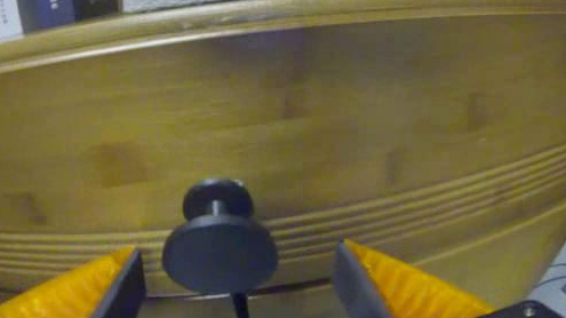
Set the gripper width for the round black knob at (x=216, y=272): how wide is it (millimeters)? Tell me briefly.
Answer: Probably around 32 millimetres.
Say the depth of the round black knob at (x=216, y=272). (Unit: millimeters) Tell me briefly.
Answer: About 114 millimetres from the camera.
